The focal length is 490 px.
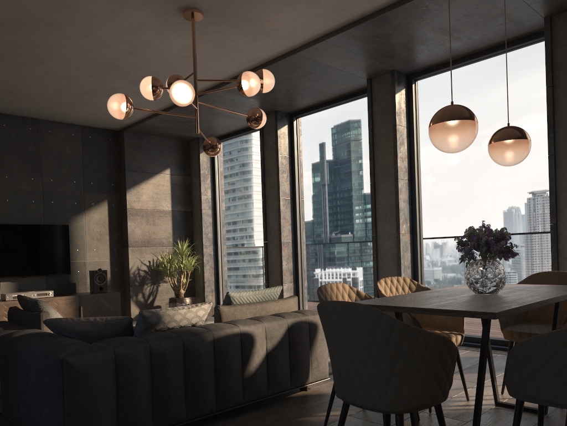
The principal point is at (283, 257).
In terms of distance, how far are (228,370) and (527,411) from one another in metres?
1.87

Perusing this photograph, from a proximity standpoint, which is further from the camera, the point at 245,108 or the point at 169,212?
the point at 169,212

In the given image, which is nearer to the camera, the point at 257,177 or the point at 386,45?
the point at 386,45

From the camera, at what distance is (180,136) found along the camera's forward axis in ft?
26.5

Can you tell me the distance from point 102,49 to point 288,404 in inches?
148

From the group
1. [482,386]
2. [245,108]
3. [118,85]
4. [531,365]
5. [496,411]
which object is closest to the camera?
[531,365]

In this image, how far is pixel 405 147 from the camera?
5.50 metres

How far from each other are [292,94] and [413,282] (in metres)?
3.45

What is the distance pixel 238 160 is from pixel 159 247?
191cm

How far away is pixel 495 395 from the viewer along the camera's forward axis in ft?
10.5

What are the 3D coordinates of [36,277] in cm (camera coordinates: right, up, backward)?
(-347, -27, -688)

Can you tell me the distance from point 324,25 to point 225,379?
322 centimetres

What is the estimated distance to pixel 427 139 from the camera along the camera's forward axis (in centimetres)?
546

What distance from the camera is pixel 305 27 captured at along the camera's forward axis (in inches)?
173

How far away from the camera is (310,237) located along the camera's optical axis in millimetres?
6792

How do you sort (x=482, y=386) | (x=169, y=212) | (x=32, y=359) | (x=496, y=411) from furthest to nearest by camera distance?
(x=169, y=212) → (x=496, y=411) → (x=32, y=359) → (x=482, y=386)

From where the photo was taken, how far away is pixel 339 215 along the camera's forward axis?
6407mm

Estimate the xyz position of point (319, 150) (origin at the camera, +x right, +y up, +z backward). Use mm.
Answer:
(484, 1452, -6627)

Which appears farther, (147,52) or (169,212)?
(169,212)

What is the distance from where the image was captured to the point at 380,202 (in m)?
5.61

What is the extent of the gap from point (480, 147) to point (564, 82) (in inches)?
38.8

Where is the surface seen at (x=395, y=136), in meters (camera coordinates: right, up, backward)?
(1.23, 1.34, -5.41)

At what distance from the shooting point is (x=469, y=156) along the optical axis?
5.11m
